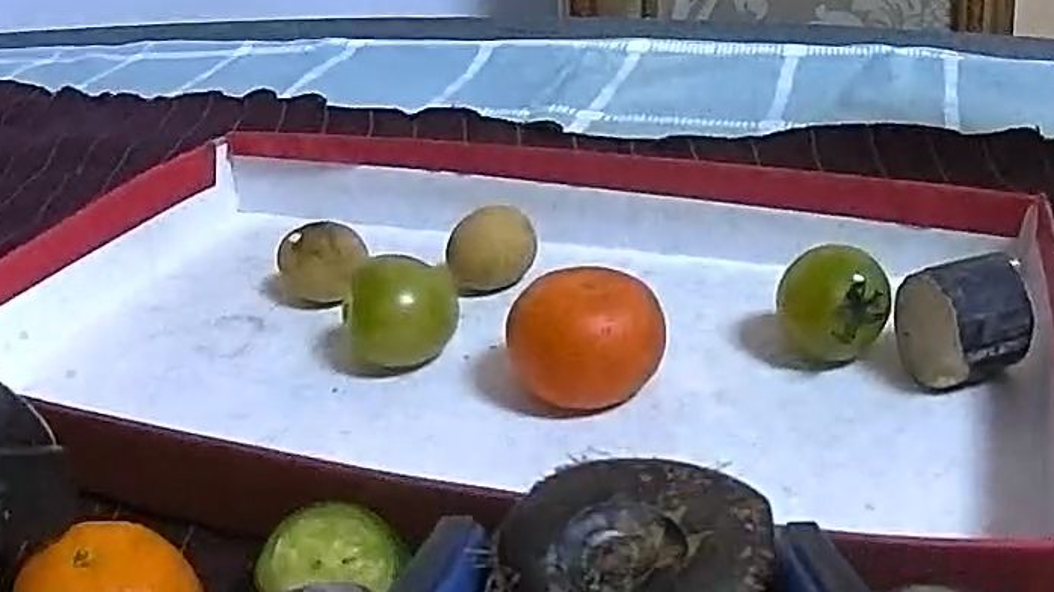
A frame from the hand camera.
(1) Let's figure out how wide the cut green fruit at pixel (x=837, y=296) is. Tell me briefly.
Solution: The cut green fruit at pixel (x=837, y=296) is roughly 3.4cm across.
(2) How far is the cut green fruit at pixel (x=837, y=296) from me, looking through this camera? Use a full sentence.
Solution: Relative to the camera, the cut green fruit at pixel (x=837, y=296) sits at a depth of 31.1cm.
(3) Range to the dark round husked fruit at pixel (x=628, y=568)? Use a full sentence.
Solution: From the lens, the dark round husked fruit at pixel (x=628, y=568) is about 12.9cm away.
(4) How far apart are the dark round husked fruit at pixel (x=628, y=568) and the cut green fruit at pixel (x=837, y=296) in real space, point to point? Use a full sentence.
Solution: From the dark round husked fruit at pixel (x=628, y=568) to the cut green fruit at pixel (x=837, y=296) it is 19.3cm.
